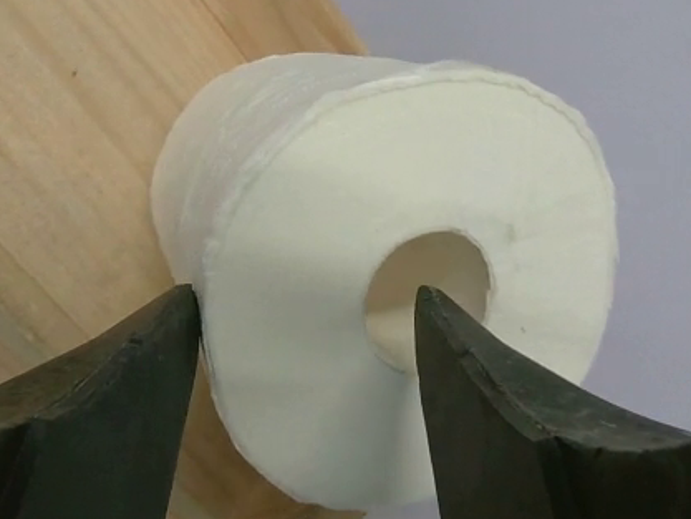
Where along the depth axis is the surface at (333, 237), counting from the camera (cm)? Its depth is about 13.5 cm.
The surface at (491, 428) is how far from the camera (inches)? 3.2 in from the camera.
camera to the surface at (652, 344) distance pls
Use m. 0.376 m or so.
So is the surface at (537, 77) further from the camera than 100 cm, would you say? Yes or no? No.
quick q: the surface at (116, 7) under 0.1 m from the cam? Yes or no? No.
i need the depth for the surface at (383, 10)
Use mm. It's roughly 507 mm from the lens.
